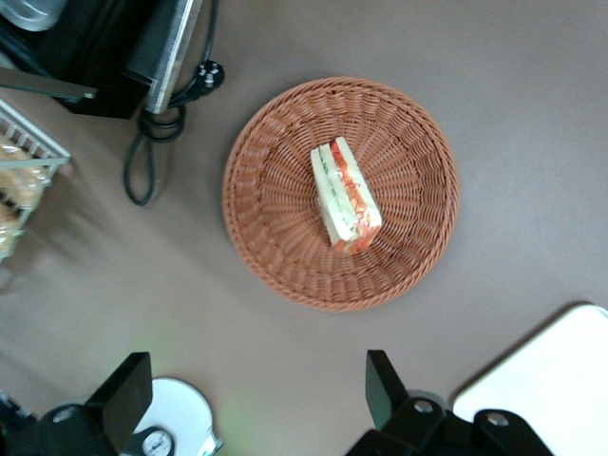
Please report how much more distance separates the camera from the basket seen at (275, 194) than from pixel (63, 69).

approximately 5.1 in

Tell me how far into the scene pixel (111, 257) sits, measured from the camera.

approximately 22.6 in

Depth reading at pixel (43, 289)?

approximately 23.6 in

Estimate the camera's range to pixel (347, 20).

approximately 18.1 in

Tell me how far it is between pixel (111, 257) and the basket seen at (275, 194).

approximately 11.3 in

